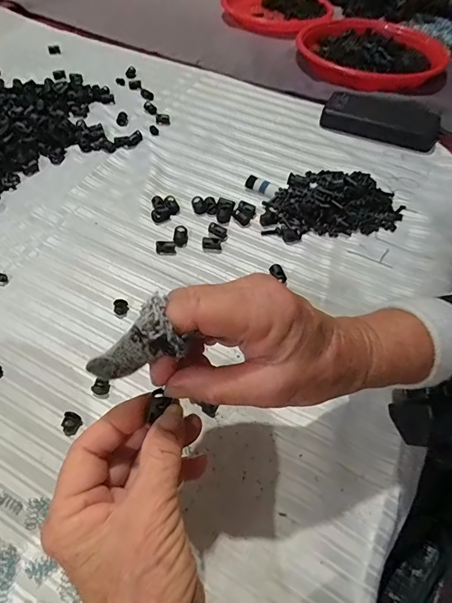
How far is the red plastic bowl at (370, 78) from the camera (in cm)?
59.9
